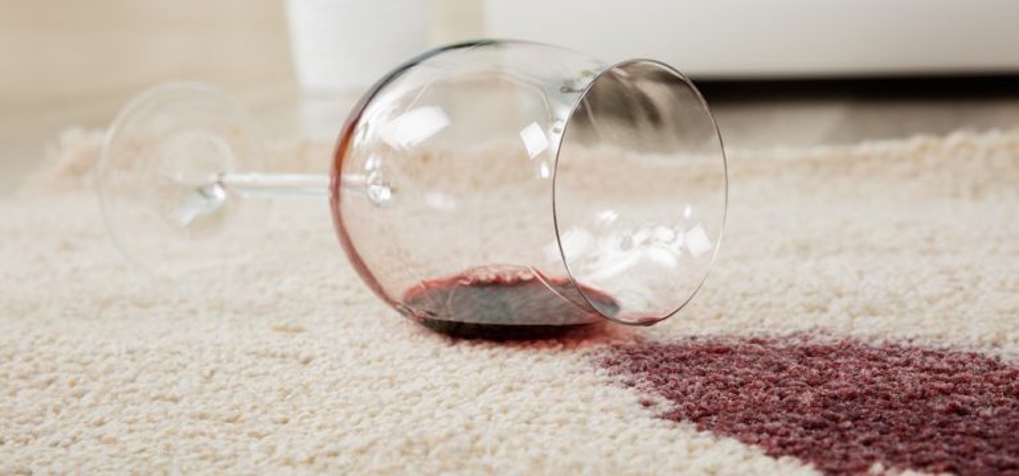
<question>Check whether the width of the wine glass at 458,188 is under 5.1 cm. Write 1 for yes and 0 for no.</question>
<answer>0</answer>
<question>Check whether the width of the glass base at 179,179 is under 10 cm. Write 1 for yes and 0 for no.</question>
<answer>1</answer>
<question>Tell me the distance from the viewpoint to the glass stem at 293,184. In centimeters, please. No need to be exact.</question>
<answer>62 cm</answer>
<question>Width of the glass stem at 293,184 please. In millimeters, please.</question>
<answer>8 mm</answer>
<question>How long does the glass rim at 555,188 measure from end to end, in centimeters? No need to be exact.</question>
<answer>8 cm</answer>
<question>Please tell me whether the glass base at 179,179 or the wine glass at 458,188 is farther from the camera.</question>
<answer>The glass base</answer>
